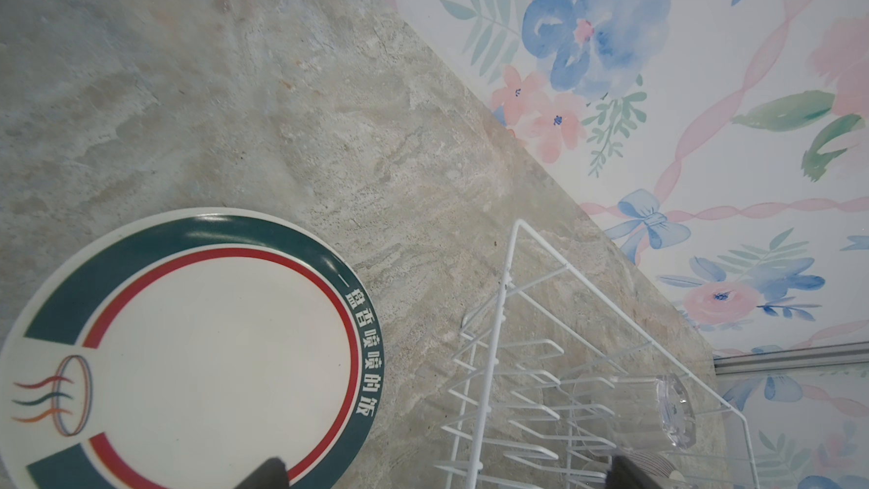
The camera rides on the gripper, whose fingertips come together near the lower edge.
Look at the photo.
required lateral move for the green-and-red rimmed plate near (189, 382) = left
the green-and-red rimmed plate near (189, 382) distance along gripper axis (inches) = 3.4
